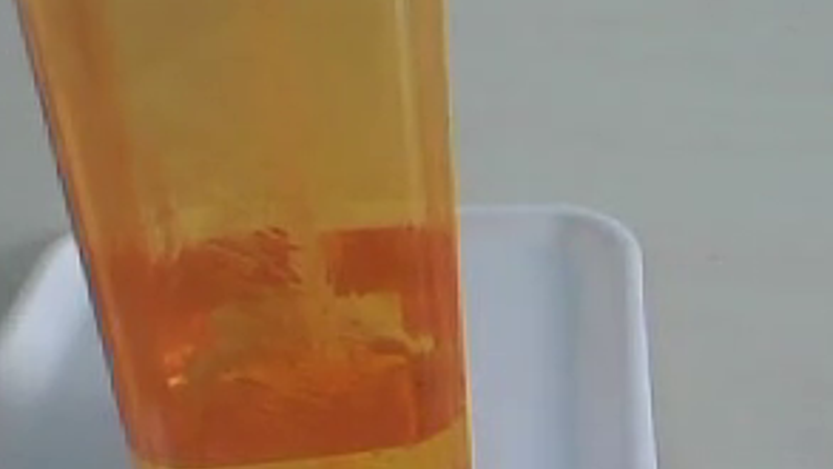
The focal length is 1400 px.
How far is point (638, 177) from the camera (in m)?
0.517
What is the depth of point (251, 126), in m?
0.255
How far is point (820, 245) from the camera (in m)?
0.480
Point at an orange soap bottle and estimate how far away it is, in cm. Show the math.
Location: (271, 243)
Endpoints: (60, 172), (446, 152)
Size in the image = sqrt((446 - 60)^2 + (172 - 152)^2) = 387 px
Real size: about 7.1 cm
Depth = focal length * real size / size in the image = 1400 * 7.1 / 387 = 25.7 cm
